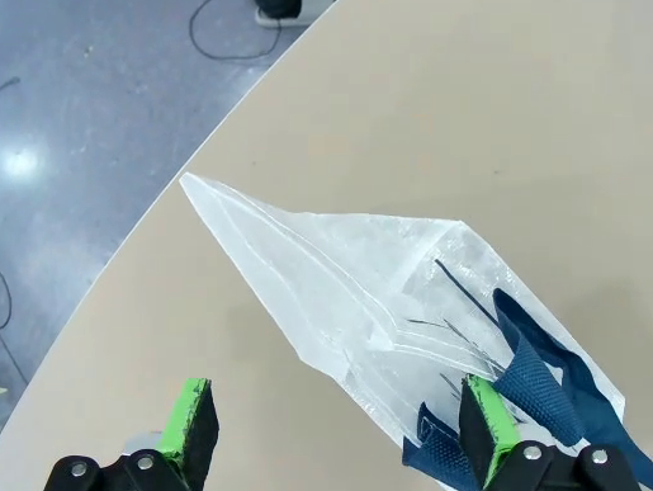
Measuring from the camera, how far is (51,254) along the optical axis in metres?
1.404

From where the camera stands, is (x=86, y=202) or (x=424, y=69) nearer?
(x=424, y=69)

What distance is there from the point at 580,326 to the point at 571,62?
0.740 ft

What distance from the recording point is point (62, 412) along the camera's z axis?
1.379 feet

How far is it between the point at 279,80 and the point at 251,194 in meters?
0.102

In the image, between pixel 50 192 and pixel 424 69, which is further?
pixel 50 192

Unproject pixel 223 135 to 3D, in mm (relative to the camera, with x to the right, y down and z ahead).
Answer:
(-90, -96, 389)

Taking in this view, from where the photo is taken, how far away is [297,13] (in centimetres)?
119.4

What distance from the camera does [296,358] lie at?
38.3cm

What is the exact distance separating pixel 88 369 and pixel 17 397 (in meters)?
1.534

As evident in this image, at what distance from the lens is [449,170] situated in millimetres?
358

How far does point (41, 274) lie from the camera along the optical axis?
1416 mm

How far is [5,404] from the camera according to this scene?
1.481 metres

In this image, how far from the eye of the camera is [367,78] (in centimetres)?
36.7

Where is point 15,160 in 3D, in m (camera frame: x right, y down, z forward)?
(-1.159, -0.314, 1.420)

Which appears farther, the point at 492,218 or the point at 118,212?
the point at 118,212

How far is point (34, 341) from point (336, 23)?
63.81 inches

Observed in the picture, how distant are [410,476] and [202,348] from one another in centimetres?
21.8

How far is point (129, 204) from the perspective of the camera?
1341mm

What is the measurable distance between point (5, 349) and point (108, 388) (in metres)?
1.513

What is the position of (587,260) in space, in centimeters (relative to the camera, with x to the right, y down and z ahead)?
(21.6, 1.3, 33.8)
